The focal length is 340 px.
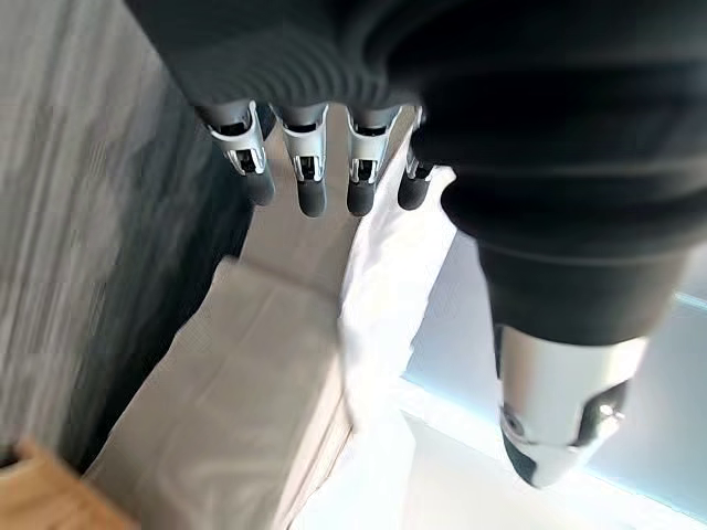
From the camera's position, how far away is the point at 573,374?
0.072 meters

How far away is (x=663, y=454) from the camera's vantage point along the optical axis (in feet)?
4.240

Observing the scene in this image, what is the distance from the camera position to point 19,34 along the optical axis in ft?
1.462

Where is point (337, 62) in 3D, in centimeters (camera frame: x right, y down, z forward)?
(-0.4, -4.1, 6.3)

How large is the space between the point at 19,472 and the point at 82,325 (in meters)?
0.280

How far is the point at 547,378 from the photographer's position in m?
0.075

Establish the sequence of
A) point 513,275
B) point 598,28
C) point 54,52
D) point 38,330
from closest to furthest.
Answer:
point 598,28, point 513,275, point 54,52, point 38,330

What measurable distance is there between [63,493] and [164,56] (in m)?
0.855

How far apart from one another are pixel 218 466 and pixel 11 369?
1.352 feet

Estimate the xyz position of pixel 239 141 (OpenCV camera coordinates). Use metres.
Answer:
(-0.043, -0.051, 0.123)

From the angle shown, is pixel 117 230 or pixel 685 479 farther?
pixel 685 479

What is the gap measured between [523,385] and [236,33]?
0.305 feet

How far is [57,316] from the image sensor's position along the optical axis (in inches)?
25.50

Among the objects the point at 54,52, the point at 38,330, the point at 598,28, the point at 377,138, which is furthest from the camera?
the point at 38,330

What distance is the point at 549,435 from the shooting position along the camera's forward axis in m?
0.084

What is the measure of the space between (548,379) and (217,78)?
3.80 inches

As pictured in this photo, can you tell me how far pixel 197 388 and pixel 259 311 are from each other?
0.204 metres

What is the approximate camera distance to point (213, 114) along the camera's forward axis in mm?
102

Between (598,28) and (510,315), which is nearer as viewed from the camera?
(598,28)

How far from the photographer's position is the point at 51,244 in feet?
1.913

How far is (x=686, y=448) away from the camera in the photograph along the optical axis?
4.162 ft

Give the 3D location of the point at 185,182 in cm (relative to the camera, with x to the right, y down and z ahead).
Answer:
(-36.7, -21.3, 72.3)

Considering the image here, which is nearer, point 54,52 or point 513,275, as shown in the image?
point 513,275
